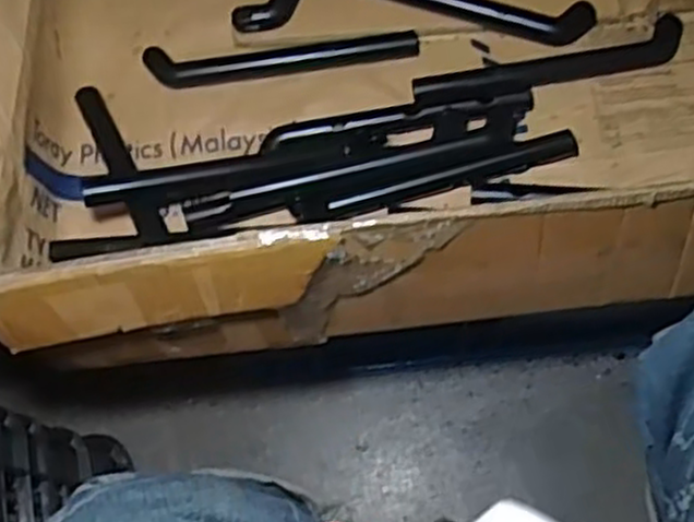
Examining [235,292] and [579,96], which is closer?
[235,292]

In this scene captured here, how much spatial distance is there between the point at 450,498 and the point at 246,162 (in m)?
0.393

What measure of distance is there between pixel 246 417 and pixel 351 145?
344 mm

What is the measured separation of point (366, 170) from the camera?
2.243 ft

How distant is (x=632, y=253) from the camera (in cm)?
60.3

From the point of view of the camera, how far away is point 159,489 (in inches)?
18.59

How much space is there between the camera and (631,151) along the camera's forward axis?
2.272 feet

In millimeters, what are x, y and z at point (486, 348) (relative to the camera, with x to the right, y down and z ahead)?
(148, 93, 885)

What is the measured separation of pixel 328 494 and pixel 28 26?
513 mm

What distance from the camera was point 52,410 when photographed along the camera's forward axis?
2.831 ft

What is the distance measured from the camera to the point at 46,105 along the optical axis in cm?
73.4

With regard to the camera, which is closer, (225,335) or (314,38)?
(225,335)

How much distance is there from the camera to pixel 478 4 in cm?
72.3

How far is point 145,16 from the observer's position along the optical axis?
0.766m

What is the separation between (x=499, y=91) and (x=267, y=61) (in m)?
0.208

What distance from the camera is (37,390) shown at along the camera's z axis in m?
0.857

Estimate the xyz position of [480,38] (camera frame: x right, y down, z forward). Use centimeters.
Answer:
(12.0, -19.9, 74.4)

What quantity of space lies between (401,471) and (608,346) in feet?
0.813

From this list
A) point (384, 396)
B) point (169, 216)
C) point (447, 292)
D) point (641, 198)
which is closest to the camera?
point (641, 198)

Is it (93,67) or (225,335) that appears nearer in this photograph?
(225,335)

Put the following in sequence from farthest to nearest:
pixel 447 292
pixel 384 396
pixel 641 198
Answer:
pixel 384 396, pixel 447 292, pixel 641 198

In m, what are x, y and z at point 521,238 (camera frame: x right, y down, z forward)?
(0.122, -0.016, 0.583)

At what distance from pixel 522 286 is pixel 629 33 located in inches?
10.51
